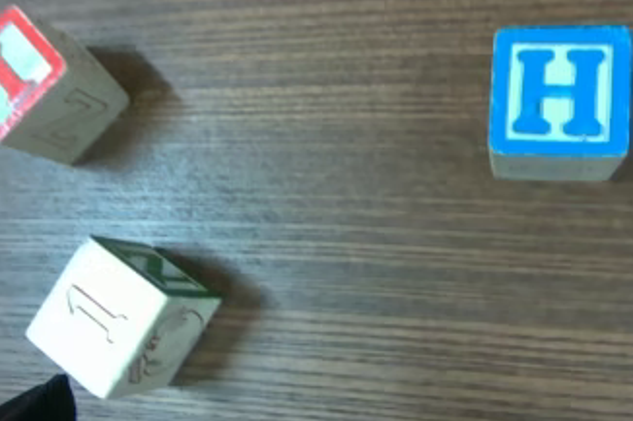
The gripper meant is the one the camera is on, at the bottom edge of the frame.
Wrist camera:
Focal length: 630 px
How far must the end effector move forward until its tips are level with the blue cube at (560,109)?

0.063 m

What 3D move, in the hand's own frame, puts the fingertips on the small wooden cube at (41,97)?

0.092 m to the left / 0.022 m up / 0.093 m forward

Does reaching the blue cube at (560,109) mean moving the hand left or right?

Right

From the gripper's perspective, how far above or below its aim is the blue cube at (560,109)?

0.028 m up

